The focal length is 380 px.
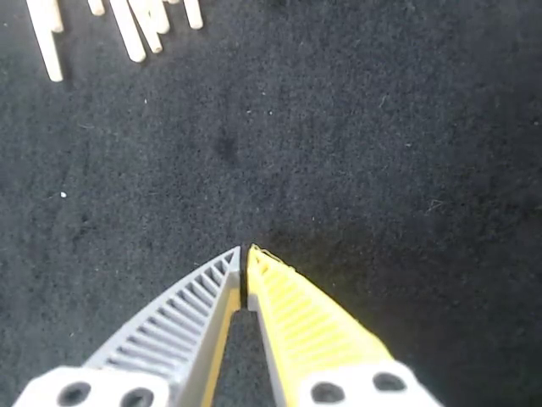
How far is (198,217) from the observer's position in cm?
15.5

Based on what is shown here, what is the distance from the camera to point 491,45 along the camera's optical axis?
146 mm

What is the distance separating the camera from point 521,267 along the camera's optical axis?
0.141m

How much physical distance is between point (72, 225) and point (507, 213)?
0.172 meters

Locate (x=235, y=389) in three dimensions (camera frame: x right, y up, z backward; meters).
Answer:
(-0.010, -0.075, -0.152)

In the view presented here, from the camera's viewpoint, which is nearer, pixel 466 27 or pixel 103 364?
pixel 103 364

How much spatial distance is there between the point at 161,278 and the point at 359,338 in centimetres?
9.3

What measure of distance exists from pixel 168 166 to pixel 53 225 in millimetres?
56

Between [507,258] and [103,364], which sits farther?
[507,258]

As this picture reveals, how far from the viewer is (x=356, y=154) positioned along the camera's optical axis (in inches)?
5.93

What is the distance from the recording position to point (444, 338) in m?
0.143

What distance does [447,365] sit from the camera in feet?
0.469

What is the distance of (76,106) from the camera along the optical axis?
166 mm

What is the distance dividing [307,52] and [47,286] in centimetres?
14.5

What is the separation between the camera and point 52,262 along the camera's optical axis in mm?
164

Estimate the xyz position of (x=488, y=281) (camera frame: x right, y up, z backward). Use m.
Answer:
(0.083, -0.030, -0.142)

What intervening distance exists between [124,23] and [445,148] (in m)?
0.139

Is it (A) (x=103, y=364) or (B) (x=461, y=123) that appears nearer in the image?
(A) (x=103, y=364)

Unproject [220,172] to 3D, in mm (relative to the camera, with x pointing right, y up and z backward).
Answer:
(-17, 11, -157)

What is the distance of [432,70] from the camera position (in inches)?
5.84

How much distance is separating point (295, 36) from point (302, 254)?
88 millimetres
